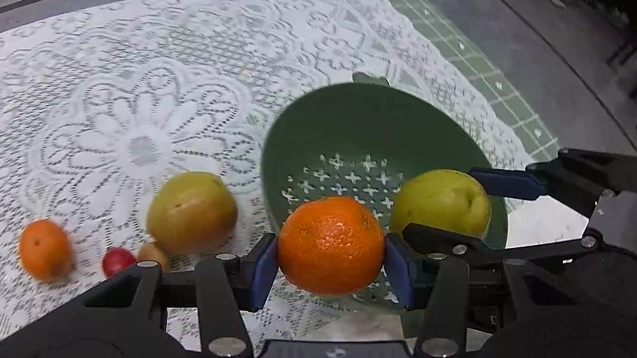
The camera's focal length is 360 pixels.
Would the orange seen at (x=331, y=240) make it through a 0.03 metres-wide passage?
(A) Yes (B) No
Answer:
(B) No
